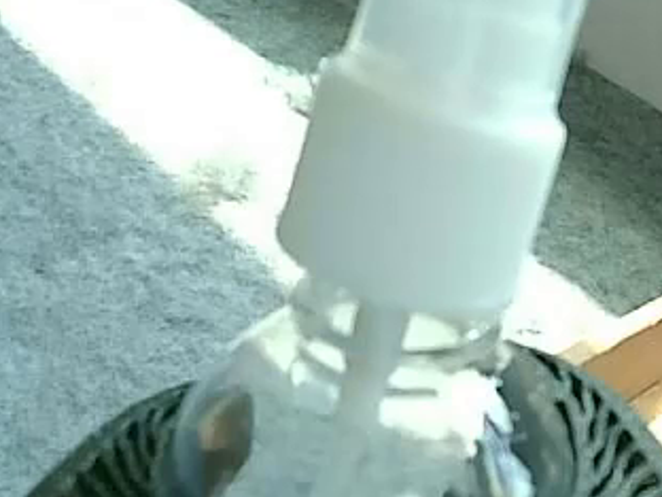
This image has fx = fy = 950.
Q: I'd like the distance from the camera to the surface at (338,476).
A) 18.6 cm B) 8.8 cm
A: B
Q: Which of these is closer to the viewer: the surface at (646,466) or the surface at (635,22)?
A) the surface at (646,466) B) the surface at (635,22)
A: A
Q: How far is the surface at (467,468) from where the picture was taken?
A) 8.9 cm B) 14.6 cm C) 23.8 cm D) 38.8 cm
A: A
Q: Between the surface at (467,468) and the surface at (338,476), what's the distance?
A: 1.2 cm
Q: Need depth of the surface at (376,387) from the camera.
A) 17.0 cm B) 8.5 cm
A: B
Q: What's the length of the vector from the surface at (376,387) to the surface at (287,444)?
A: 1.1 cm
